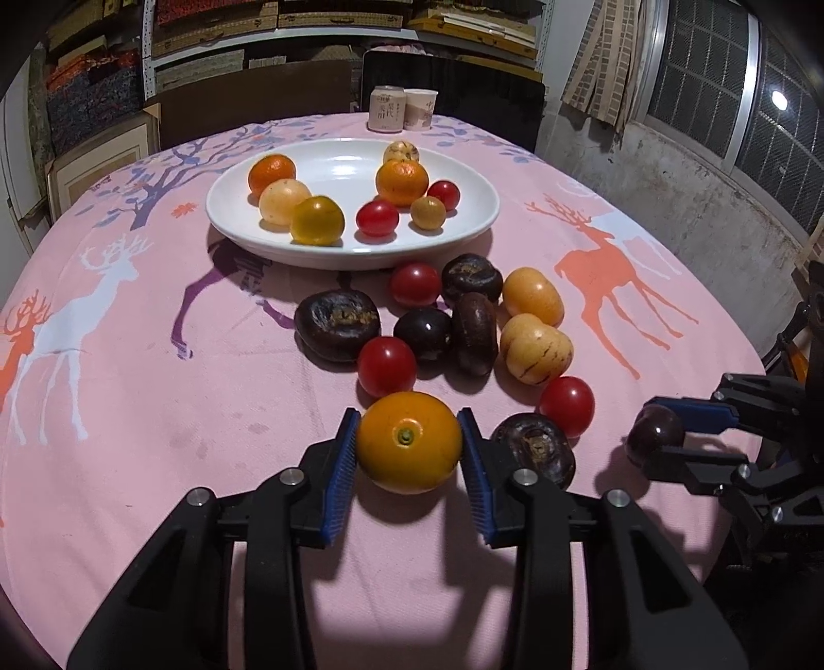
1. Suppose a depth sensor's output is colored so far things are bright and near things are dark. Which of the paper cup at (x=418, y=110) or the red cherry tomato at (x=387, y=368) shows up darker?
the red cherry tomato
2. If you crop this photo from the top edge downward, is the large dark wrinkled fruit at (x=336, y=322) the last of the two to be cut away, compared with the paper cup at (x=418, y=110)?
yes
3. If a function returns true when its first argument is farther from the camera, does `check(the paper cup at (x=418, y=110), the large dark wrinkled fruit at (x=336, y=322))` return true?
yes
